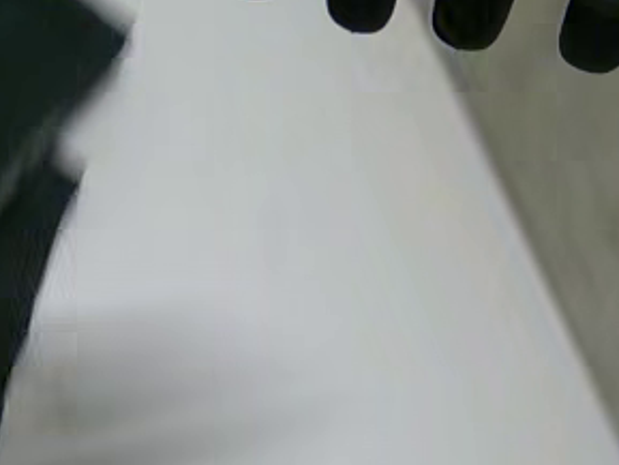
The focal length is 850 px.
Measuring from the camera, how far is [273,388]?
0.410 m

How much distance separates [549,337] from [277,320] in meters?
0.322

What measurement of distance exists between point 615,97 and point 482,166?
11.2 centimetres

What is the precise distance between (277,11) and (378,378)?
0.875 feet

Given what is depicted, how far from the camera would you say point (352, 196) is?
0.554 m

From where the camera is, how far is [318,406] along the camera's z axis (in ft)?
1.406

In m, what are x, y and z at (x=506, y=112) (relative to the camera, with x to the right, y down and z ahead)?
(0.165, -0.100, 0.759)

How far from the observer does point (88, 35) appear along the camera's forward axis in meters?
0.432

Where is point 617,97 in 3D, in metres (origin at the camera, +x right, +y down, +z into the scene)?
(0.237, -0.102, 0.704)

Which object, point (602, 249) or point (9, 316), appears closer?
point (9, 316)

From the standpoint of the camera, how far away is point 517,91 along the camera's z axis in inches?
29.67

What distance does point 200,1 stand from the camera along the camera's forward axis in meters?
0.529

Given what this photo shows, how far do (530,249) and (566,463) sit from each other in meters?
0.199

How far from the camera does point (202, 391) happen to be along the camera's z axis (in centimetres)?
37.5

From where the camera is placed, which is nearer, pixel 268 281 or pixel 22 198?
pixel 22 198

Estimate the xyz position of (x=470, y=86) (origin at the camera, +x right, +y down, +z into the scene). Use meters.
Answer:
(0.138, -0.125, 0.780)

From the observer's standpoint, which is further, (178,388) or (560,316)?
(560,316)

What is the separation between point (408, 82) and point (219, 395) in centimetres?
39.7

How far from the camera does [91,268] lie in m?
0.361

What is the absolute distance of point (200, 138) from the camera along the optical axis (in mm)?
462

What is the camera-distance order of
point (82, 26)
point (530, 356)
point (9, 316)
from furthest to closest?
point (530, 356)
point (82, 26)
point (9, 316)

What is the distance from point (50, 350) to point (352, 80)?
0.369 m

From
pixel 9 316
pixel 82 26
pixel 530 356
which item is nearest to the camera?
pixel 9 316
